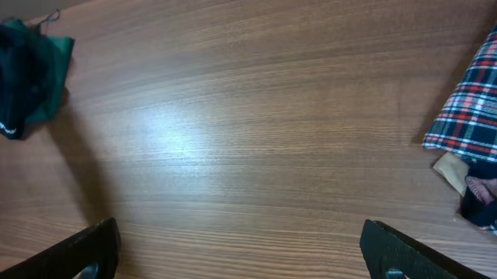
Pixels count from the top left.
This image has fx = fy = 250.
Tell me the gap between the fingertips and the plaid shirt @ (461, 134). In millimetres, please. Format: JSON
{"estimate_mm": 338}
